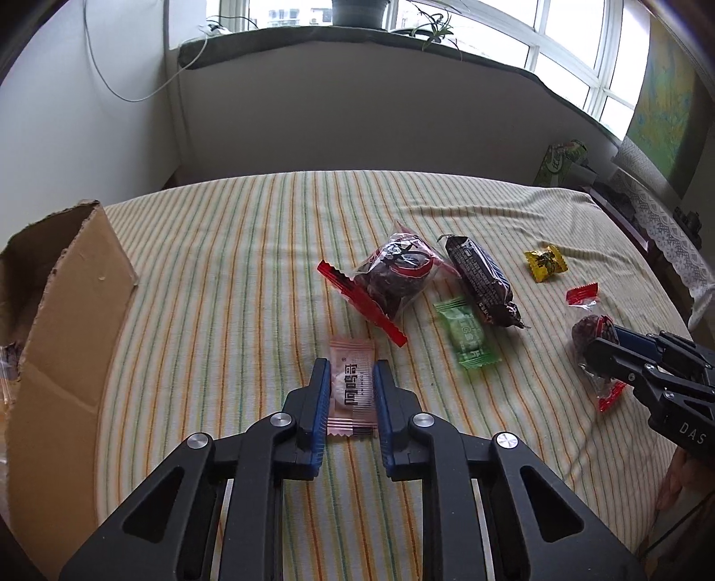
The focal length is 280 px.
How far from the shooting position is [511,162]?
0.68 meters

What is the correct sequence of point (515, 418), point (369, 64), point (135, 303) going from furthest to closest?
point (369, 64) > point (135, 303) > point (515, 418)

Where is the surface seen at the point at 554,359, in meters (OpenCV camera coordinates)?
(0.128, 0.039, 0.136)

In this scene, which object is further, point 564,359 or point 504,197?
point 504,197

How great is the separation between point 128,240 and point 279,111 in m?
0.50

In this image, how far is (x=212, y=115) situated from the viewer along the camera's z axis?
18.47 inches

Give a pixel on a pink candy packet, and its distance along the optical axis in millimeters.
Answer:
[351, 388], 119 millimeters

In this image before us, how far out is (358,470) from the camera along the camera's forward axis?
0.312ft

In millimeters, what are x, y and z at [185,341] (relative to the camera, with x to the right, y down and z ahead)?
(-87, 23, 124)

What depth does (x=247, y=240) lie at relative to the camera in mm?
175

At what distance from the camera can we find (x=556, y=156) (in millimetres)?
625

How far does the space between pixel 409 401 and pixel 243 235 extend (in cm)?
15.1

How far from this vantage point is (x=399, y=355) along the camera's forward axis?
132 mm

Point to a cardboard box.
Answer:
(75, 322)

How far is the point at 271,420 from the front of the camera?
0.08 metres

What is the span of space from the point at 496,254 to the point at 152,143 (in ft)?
2.08

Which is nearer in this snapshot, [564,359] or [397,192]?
[564,359]

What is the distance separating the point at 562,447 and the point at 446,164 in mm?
742

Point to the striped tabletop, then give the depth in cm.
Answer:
(233, 277), 15.4 cm

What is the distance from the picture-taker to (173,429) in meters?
0.09
